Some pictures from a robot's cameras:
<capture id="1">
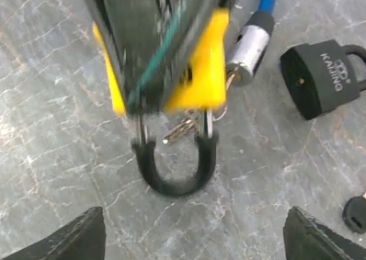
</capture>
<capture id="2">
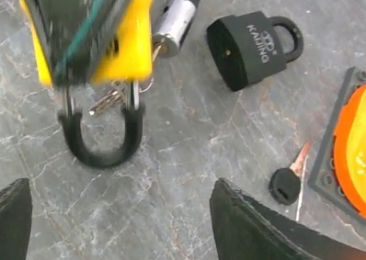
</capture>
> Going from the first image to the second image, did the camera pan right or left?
right
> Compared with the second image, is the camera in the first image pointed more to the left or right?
left
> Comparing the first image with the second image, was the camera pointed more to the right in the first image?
no
